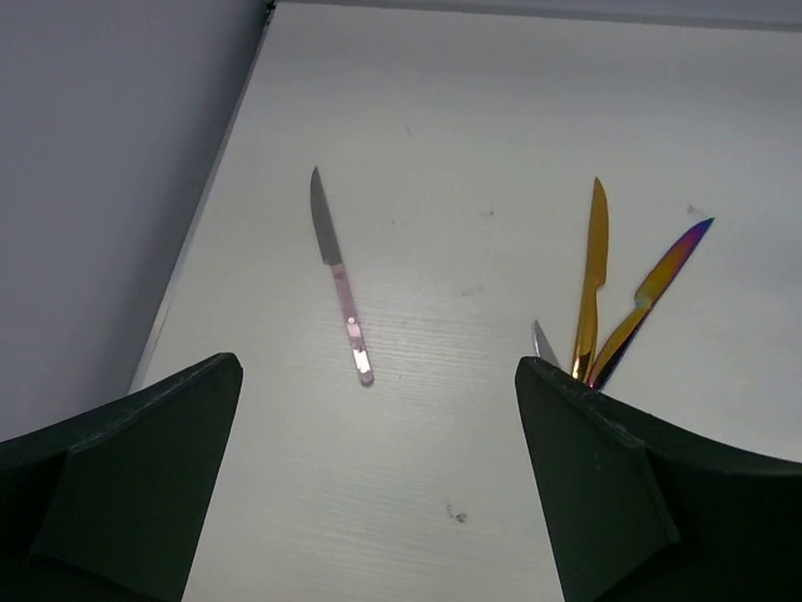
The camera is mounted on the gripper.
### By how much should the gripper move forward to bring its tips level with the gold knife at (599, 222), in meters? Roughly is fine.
0.27 meters.

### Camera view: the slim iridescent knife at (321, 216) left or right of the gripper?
Left.

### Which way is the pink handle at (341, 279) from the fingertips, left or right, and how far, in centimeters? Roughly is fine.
Left by 5 centimeters.

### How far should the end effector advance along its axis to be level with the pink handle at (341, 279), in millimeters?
226 millimeters.

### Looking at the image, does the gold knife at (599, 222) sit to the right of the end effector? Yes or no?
Yes.

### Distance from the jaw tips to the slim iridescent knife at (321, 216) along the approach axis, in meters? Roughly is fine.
0.29 meters.

